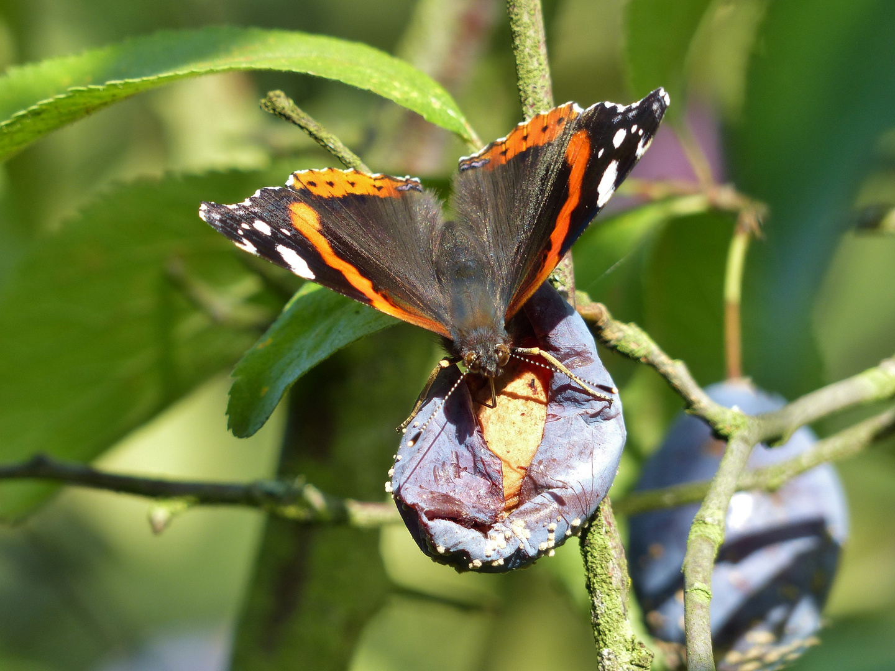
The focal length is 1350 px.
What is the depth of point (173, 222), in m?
0.233
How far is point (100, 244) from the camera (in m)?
0.230
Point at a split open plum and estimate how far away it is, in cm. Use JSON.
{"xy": [510, 451], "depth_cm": 15.7}
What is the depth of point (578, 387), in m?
0.153
